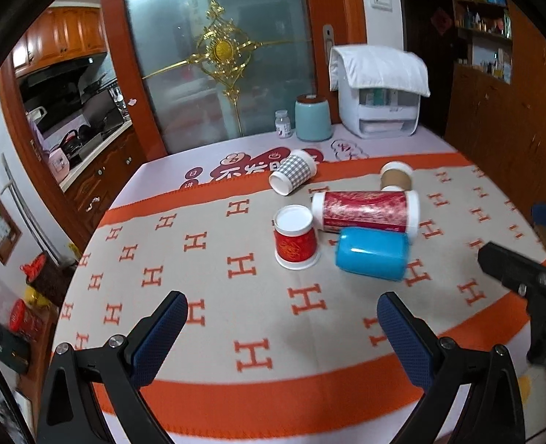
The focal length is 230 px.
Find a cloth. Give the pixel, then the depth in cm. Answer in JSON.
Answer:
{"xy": [382, 68], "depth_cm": 46.7}

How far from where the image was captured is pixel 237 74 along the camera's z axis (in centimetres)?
65.0

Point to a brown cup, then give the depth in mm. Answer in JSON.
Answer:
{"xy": [395, 176], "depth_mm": 385}

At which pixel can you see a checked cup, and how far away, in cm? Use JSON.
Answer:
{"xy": [293, 172], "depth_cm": 44.7}

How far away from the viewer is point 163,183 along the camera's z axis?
0.621 m

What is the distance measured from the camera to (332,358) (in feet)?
0.768

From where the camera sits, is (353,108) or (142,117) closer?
(353,108)

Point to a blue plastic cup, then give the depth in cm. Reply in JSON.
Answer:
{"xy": [371, 253], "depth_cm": 27.7}

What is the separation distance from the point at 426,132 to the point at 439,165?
263mm

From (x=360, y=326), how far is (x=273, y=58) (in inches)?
31.25

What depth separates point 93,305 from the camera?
0.326 metres

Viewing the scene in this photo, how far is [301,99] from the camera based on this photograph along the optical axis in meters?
0.596

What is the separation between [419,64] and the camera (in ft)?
1.518

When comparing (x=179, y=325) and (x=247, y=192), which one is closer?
(x=179, y=325)

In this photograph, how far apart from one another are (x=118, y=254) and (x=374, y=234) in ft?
1.694

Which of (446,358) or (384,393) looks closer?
(446,358)

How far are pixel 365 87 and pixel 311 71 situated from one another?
26.1 cm

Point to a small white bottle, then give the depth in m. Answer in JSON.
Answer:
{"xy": [283, 124], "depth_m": 0.678}

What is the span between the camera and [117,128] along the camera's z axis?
163.6 cm

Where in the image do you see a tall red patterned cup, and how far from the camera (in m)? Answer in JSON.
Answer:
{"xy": [365, 211], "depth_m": 0.315}

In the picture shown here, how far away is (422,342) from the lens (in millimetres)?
64

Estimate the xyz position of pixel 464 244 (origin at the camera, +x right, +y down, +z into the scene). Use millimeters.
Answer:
(356, 38, 307)

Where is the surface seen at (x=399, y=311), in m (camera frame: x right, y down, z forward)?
(0.057, 0.040, 0.085)
